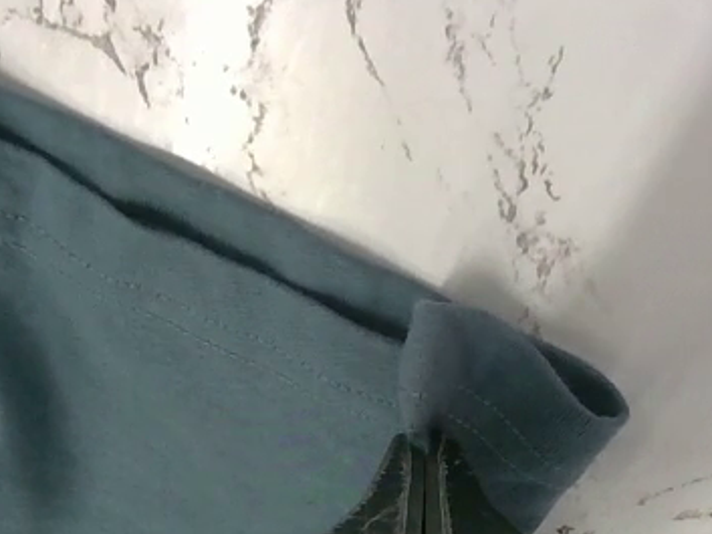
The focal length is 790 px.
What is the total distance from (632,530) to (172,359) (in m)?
0.098

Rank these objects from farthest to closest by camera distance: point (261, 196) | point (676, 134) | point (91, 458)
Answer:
1. point (91, 458)
2. point (261, 196)
3. point (676, 134)

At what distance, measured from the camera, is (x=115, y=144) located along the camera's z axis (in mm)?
143

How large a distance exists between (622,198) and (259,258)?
0.064 metres

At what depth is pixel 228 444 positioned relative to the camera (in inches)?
6.34

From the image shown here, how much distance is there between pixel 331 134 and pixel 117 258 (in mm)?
46

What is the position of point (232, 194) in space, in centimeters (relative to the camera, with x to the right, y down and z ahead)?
(-2.1, -1.2, 14.3)

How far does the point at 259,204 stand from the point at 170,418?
50 millimetres

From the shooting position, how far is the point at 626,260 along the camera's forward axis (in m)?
0.130

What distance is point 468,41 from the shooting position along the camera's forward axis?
0.123 m

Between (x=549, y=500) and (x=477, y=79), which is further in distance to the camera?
(x=549, y=500)

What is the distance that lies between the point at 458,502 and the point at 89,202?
8.5cm

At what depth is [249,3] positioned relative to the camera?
0.425 feet

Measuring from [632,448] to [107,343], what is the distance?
0.103 metres

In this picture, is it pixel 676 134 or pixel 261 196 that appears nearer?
pixel 676 134

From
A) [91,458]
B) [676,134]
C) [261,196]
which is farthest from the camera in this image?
[91,458]

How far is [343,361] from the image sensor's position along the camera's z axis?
0.482 feet

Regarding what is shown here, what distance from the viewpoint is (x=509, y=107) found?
12.5 centimetres

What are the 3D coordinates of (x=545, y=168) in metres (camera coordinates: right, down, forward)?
(0.031, -0.016, 0.127)

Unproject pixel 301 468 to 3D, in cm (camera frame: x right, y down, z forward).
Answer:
(-1.1, 4.1, 16.0)

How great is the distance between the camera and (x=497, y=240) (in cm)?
13.4

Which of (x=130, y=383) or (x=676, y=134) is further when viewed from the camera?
(x=130, y=383)

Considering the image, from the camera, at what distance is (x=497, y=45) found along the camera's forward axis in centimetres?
12.2
